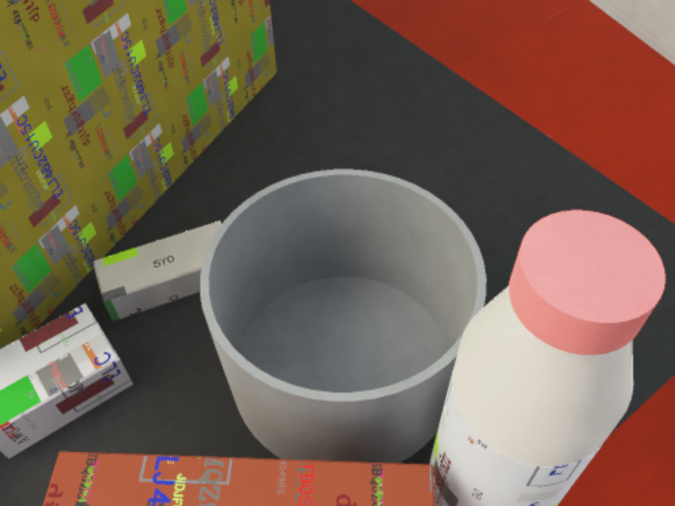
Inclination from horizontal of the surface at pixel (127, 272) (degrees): 0
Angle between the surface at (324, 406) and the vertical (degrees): 0
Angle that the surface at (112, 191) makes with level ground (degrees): 90
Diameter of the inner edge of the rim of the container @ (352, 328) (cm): 9.4
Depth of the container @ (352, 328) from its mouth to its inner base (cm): 6.6
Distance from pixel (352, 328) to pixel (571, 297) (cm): 16.8
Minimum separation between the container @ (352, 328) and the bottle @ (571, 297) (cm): 0.4
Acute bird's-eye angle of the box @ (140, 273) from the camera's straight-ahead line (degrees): 68
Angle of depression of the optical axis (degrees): 52
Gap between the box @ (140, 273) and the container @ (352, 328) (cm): 1.9
